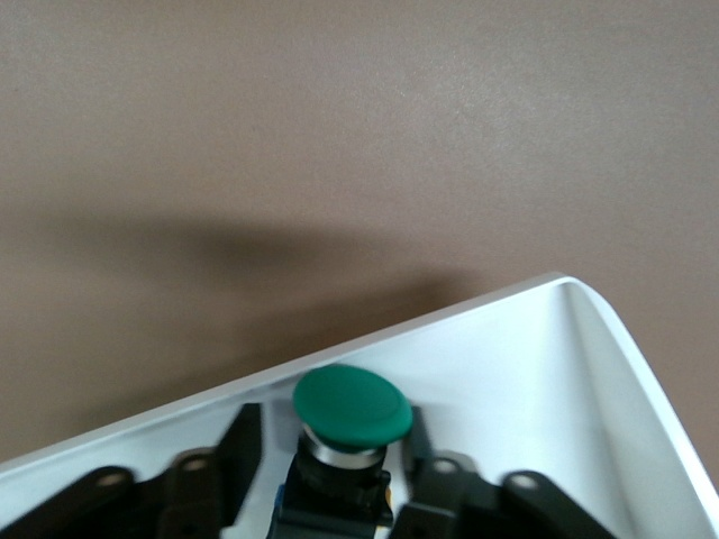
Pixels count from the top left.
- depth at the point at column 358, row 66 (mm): 213
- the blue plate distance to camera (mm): Not in the image
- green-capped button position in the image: column 351, row 407
